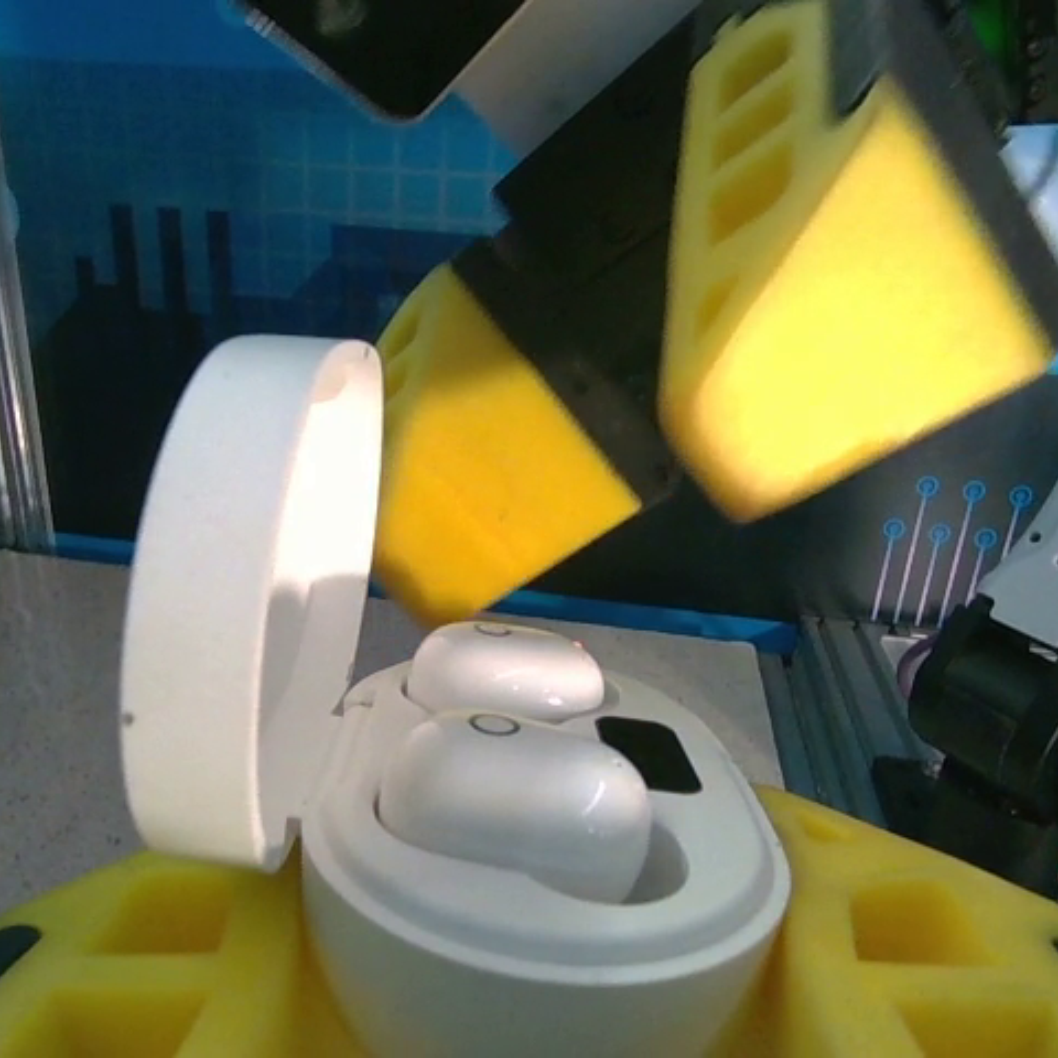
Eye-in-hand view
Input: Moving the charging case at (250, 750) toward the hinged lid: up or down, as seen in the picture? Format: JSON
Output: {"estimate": "up"}
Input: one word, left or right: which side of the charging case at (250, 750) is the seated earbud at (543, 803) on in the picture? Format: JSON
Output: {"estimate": "right"}
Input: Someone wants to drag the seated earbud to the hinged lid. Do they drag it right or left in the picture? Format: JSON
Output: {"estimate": "left"}
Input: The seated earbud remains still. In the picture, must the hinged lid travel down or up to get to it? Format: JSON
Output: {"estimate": "down"}
